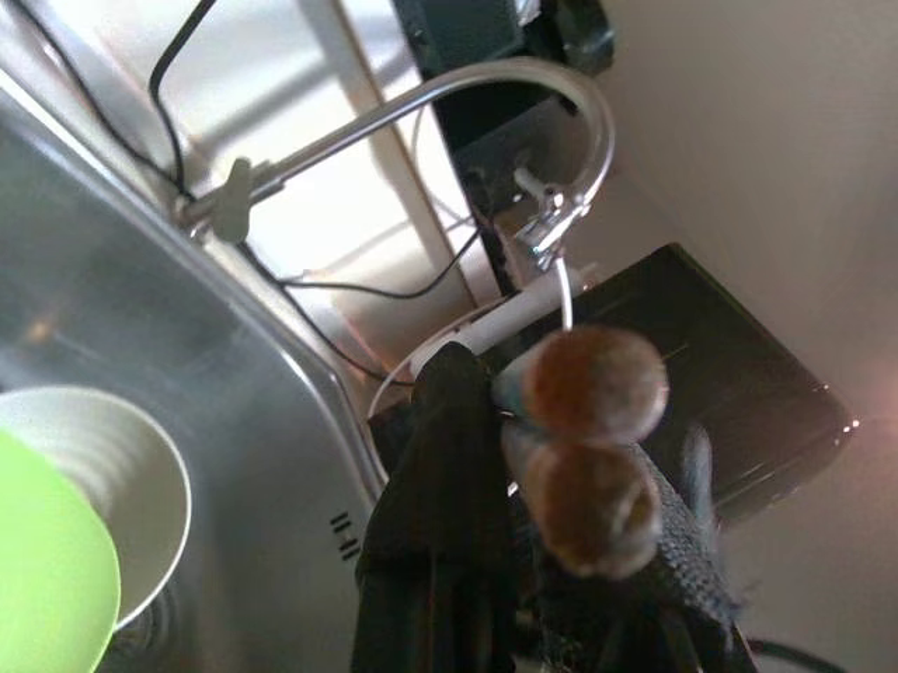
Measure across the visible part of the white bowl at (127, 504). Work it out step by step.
Physical size ≈ 14.9 cm
Endpoints: (59, 385), (169, 577)
Apparent size = sqrt((169 - 59)^2 + (577 - 385)^2) = 221 px
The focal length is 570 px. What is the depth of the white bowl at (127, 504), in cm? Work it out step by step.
Distance from the camera = focal length * physical size / apparent size = 570 * 14.9 / 221 = 38.4 cm
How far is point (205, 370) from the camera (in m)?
0.533
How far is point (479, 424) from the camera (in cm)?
7.4
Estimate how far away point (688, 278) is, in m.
0.667
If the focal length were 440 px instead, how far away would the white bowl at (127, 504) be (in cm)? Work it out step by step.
Distance from the camera = focal length * physical size / apparent size = 440 * 14.9 / 221 = 29.7 cm
